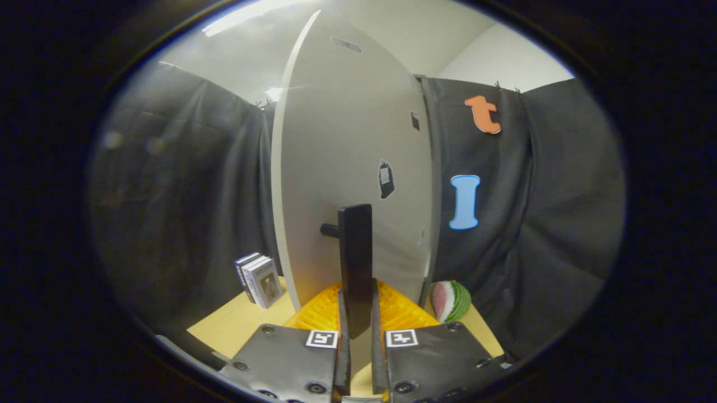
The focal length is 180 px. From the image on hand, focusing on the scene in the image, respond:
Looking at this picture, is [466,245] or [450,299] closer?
[450,299]

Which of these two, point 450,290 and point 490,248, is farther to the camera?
point 490,248

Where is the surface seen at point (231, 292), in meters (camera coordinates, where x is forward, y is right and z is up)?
(0.720, -0.738, -0.536)

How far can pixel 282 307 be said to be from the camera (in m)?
0.674

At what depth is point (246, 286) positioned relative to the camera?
622mm

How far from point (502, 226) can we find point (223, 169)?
145.3cm

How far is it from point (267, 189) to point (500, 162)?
1.207m

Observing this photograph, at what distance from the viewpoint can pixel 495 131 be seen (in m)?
0.597

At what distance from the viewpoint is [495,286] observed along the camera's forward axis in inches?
31.33

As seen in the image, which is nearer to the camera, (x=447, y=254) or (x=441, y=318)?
(x=441, y=318)

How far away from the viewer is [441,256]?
835mm

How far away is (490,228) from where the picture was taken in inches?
28.49

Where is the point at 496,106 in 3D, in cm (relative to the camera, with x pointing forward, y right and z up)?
(55.3, 63.1, 55.5)

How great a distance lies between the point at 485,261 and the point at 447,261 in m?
0.225

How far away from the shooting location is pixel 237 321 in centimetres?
49.9

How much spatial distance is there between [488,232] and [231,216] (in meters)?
1.314

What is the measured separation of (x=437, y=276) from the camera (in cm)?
87.1

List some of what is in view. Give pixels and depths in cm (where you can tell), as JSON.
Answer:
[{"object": "watermelon-slice toy", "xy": [451, 300], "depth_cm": 52.3}, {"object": "black upright bar handle", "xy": [355, 246]}, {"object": "pale wooden tabletop", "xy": [241, 327]}]
